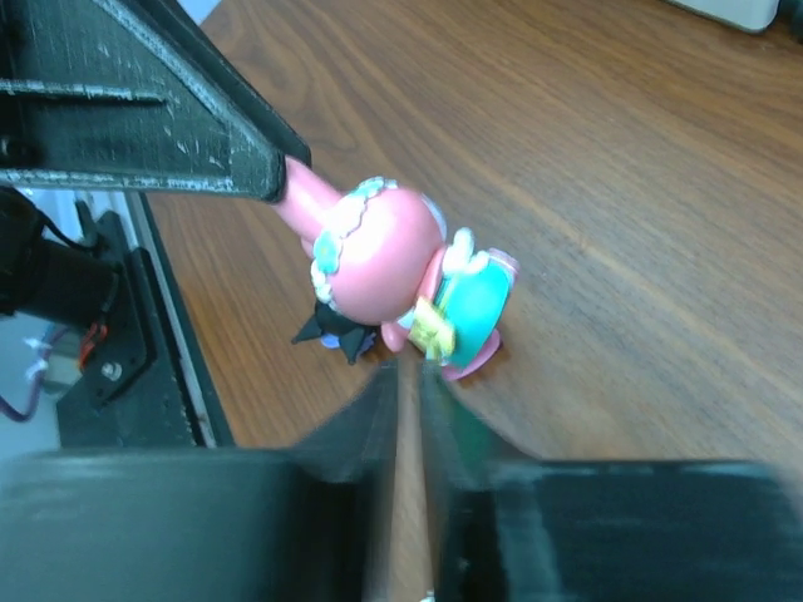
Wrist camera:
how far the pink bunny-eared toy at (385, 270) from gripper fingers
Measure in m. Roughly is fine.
Roughly 0.04 metres

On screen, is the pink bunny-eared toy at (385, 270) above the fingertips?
Yes

